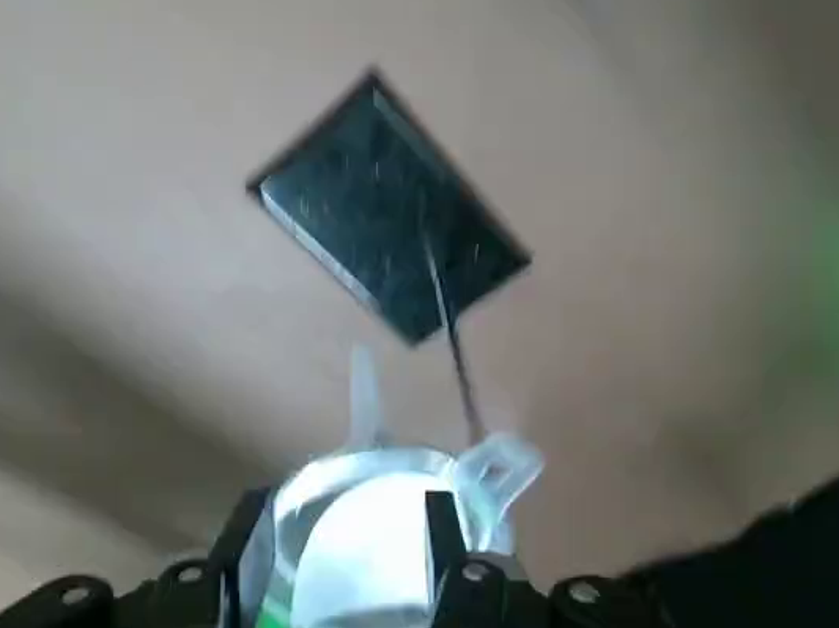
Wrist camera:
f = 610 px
Operator: Q: how far are the fingertips from the funnel @ column 499, row 466? Use centimetres. Round it.
Robot: 5
